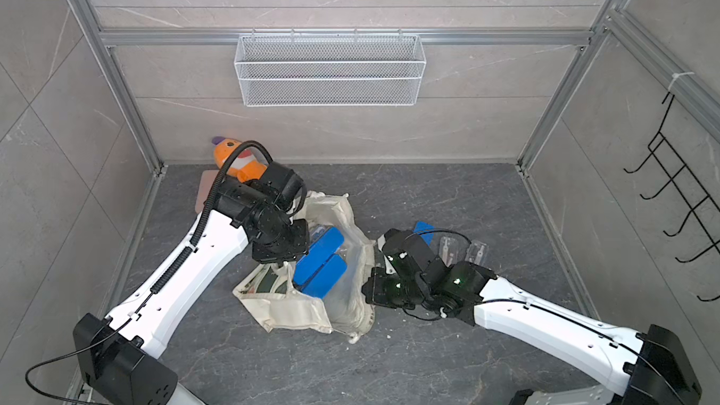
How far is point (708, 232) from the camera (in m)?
0.670
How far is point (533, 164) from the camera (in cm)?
125.1
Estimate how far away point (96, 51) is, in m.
0.937
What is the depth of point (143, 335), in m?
0.419
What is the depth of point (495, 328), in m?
0.538
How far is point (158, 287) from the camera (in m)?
0.451
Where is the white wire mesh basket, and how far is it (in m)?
(269, 77), 0.954 m
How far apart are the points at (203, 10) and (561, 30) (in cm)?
85.3
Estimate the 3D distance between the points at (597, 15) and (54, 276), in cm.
134.0
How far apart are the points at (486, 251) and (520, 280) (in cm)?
10.3
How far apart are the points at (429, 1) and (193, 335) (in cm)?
93.6
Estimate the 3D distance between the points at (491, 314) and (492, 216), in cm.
64.2
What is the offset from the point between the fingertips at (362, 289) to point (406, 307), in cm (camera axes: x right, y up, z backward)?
7.5, -1.6, 7.5
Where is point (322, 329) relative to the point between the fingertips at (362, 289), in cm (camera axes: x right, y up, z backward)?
-8.3, -5.8, 7.5
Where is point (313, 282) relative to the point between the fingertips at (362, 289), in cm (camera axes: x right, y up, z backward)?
-10.4, -0.9, -10.1
